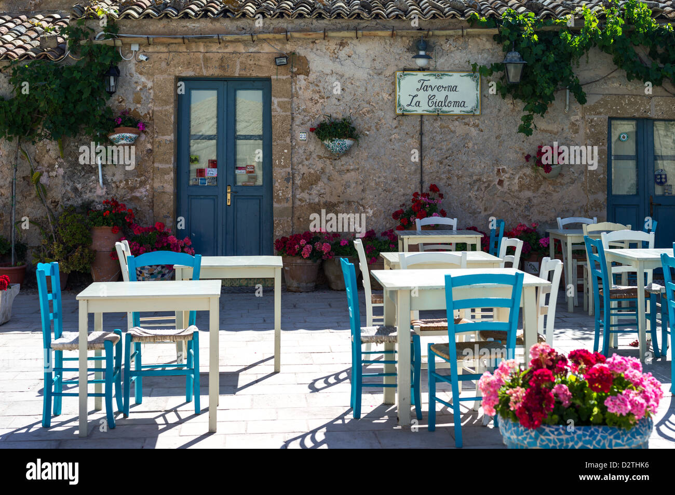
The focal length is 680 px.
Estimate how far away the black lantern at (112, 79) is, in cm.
814.1
